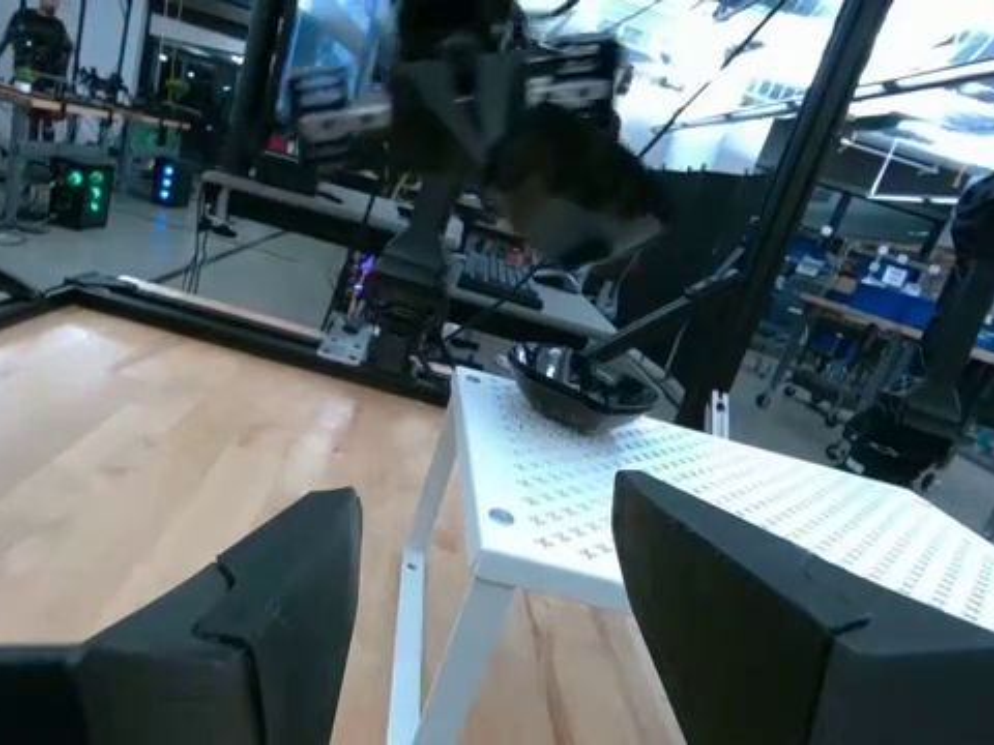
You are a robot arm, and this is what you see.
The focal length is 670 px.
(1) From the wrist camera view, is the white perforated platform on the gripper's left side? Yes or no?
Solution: No.
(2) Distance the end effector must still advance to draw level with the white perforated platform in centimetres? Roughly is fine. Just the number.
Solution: 17
